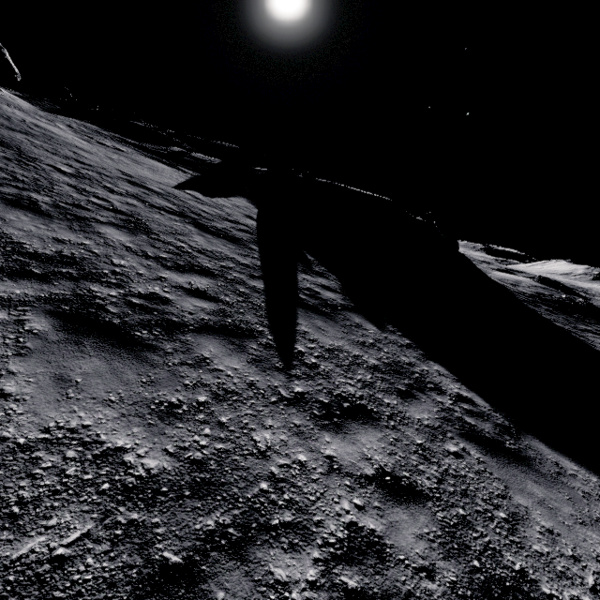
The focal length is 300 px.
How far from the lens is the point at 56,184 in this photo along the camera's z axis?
25.3 ft

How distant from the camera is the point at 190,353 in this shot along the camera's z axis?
12.8ft

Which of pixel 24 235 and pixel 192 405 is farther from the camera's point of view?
pixel 24 235

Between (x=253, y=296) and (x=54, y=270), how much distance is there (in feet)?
10.5

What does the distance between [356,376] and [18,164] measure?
1018 cm

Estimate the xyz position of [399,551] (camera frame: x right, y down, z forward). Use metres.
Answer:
(0.88, 2.21, 2.64)

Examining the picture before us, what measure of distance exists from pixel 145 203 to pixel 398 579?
10.1m

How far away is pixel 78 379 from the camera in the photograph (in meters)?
2.94

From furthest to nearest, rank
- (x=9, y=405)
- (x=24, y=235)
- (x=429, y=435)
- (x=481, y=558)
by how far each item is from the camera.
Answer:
(x=24, y=235), (x=429, y=435), (x=481, y=558), (x=9, y=405)

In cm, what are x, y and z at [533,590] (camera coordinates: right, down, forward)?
(218, 271, 280)

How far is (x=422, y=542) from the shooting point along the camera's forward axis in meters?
2.80

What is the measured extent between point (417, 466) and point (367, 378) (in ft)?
5.24

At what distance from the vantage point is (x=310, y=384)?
429cm

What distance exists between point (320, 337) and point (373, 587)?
148 inches

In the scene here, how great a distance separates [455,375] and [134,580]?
645 centimetres

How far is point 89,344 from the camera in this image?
3.39 metres

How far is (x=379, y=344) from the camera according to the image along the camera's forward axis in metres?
6.49

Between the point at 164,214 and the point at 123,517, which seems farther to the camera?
the point at 164,214

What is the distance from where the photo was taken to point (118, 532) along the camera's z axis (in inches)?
79.8

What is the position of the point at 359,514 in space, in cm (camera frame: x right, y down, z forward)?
(56, 201, 281)

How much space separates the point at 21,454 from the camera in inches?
87.0

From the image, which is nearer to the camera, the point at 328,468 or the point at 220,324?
the point at 328,468

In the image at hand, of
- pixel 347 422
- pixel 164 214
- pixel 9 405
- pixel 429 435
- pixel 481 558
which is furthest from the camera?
pixel 164 214
